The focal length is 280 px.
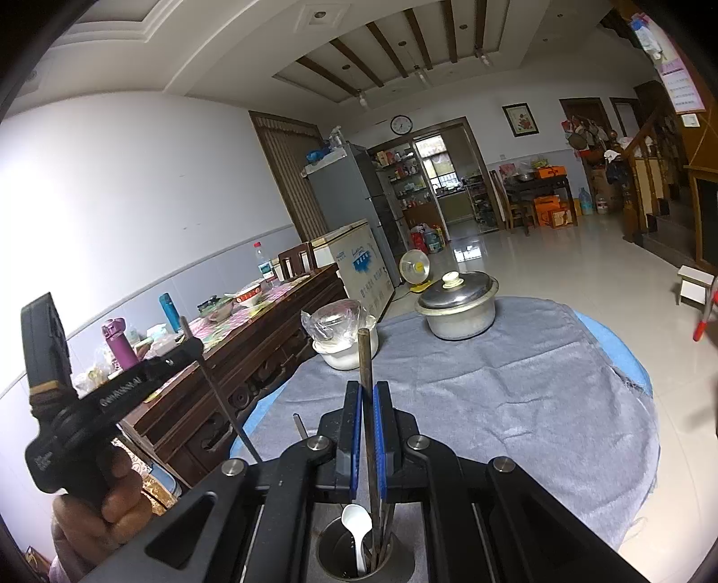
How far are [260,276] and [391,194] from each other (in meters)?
2.691

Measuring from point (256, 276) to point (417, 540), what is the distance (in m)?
2.153

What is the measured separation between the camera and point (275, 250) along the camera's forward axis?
7.778 feet

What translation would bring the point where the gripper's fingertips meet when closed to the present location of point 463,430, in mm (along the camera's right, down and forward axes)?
(159, 147, 268)

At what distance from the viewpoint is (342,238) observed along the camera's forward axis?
2.133 meters

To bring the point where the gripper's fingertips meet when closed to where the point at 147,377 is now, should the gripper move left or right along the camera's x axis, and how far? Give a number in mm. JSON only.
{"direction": "left", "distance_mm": 129}

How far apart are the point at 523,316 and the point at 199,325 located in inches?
45.26

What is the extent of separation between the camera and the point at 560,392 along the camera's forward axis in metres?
0.362

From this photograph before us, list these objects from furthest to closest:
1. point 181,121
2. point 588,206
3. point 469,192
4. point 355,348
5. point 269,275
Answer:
point 469,192 → point 588,206 → point 181,121 → point 269,275 → point 355,348

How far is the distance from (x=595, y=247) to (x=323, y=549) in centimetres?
328.5

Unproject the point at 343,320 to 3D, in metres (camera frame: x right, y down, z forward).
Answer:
(-0.048, 0.010, 0.670)

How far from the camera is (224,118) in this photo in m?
1.887

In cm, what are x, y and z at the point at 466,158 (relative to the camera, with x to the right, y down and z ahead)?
(178.6, -273.4, 398.4)

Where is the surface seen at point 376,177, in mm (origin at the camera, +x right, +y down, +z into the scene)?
(160, -1805, 3270)

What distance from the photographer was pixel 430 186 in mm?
4332

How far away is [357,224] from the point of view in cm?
251.0

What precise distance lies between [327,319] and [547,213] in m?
4.117

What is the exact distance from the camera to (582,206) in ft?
10.411

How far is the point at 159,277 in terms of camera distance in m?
1.329

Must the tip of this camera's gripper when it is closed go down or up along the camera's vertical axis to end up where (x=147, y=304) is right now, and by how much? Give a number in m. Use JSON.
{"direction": "up", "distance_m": 0.104}

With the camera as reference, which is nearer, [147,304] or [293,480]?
[293,480]

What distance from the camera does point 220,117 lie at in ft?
6.058

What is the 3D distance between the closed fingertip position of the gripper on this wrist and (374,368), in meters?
0.552

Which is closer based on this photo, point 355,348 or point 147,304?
point 355,348

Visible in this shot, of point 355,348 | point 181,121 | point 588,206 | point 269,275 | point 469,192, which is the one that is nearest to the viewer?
point 355,348

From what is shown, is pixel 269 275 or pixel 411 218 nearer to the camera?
pixel 269 275

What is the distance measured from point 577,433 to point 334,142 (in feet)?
11.073
